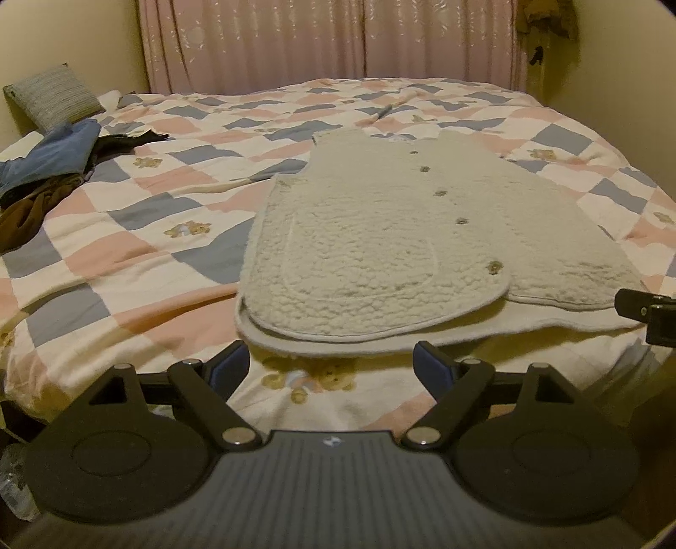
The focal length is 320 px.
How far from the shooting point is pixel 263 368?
25.4 cm

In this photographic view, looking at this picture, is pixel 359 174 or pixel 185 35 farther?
pixel 185 35

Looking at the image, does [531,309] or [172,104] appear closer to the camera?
[531,309]

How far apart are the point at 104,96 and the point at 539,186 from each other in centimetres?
189.5

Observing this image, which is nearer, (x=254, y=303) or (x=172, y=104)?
(x=254, y=303)

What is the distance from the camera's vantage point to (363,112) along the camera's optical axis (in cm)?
83.1

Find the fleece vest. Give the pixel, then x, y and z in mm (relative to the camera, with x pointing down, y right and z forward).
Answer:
(380, 245), at (-25, 50, 325)

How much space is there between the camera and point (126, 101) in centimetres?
110.3

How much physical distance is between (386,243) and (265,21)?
199.0 centimetres

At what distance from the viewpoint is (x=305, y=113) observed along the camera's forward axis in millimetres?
890

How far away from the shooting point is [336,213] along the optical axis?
381mm

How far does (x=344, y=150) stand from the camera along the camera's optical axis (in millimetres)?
573

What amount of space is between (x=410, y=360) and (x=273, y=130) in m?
0.773

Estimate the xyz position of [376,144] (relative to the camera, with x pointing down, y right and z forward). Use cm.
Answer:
(-25.4, 8.9, 59.9)

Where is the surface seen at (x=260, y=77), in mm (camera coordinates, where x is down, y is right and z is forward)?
(-1264, -471, 1750)

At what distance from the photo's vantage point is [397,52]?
1.633 meters

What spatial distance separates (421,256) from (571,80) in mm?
2356

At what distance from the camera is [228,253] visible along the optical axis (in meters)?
0.384
